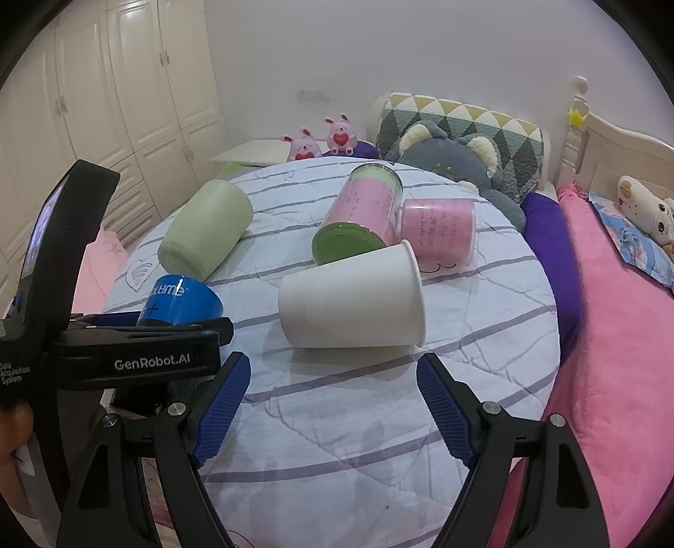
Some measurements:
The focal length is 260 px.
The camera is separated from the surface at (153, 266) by 0.28 m.
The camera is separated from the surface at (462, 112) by 0.73 m.
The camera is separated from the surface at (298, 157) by 0.70 m.
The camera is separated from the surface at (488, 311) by 0.19 m.
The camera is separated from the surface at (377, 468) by 0.12 m.
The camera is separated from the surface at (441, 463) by 0.12 m.
